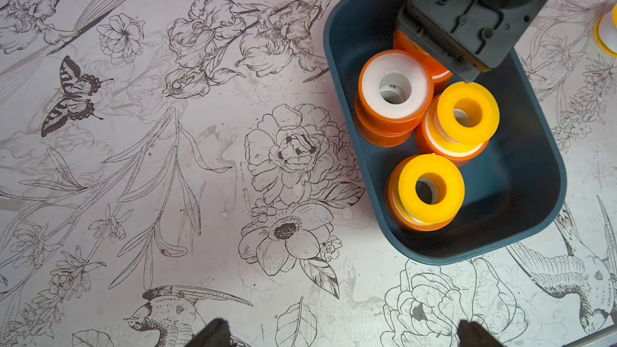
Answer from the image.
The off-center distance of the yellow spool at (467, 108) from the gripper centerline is 11.7 centimetres right.
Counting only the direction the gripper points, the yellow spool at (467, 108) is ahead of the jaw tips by 20.4 centimetres.
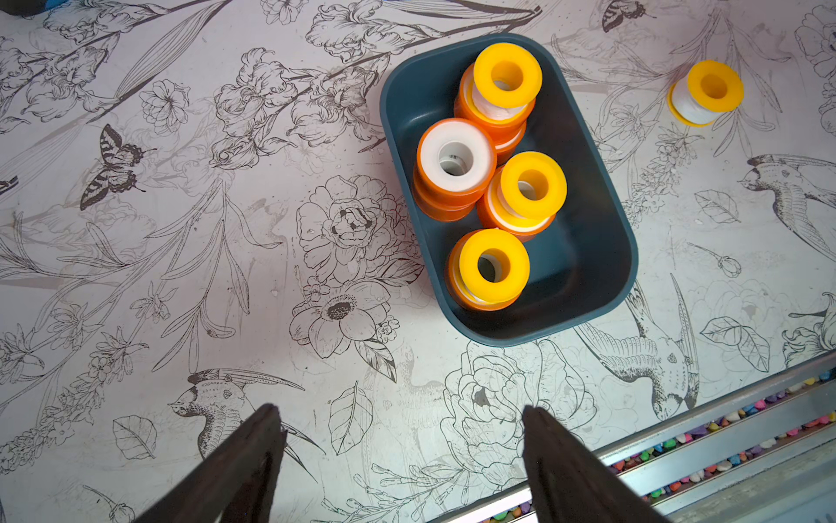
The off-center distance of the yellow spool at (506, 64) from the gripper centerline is 8.9 centimetres right.
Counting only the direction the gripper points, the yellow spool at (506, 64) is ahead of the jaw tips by 23.7 centimetres.
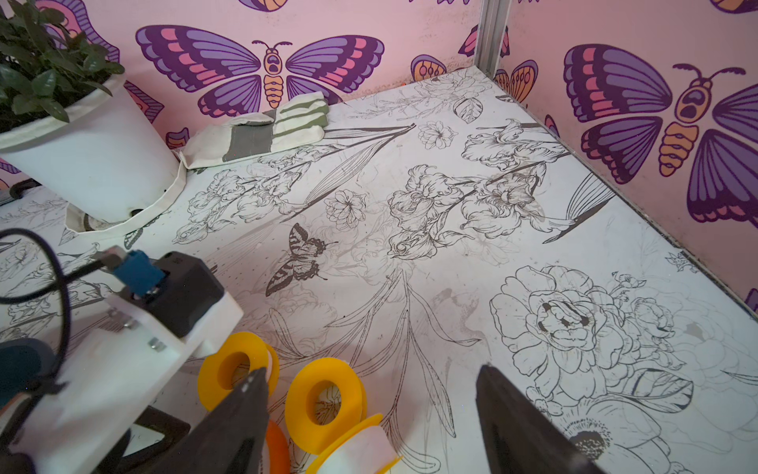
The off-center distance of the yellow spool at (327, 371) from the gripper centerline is 3.6 centimetres left.
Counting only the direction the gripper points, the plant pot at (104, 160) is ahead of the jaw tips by 25.5 centimetres.
